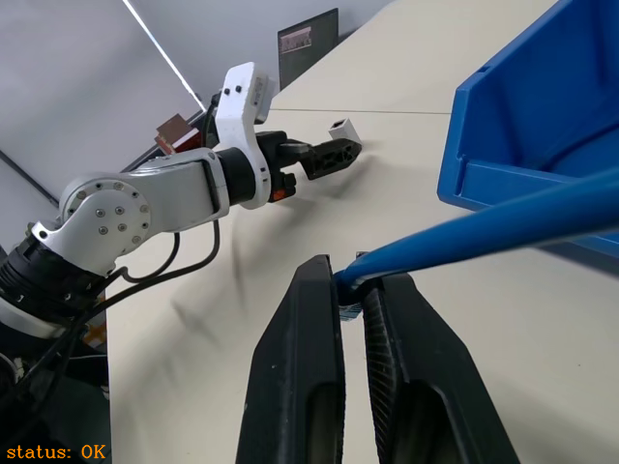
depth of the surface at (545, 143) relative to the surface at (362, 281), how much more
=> 5.7 inches
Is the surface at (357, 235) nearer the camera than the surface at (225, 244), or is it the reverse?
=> The surface at (357, 235)
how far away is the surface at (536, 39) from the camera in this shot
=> 7.8 inches
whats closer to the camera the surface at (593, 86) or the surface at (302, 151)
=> The surface at (593, 86)
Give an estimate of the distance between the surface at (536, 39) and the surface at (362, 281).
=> 7.8 inches
